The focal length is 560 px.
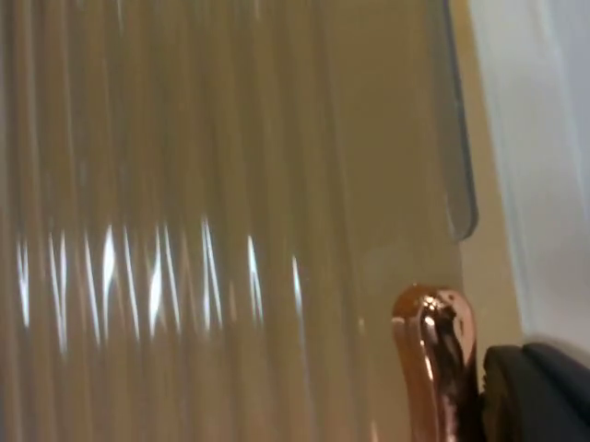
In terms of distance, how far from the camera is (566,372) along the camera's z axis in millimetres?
103

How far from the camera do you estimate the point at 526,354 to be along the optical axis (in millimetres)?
112

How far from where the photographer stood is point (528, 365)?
0.106m

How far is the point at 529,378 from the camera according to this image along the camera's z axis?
3.95 inches
